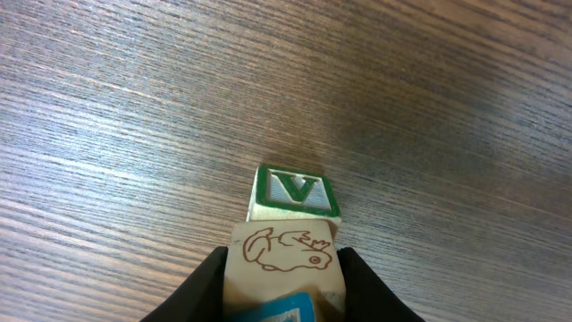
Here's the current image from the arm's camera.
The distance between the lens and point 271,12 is 0.096 metres.
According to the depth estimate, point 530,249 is 0.148 metres from the camera.
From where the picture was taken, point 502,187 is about 0.131 metres away.
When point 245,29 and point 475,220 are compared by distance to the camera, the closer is point 245,29.
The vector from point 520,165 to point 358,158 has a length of 0.073 metres.
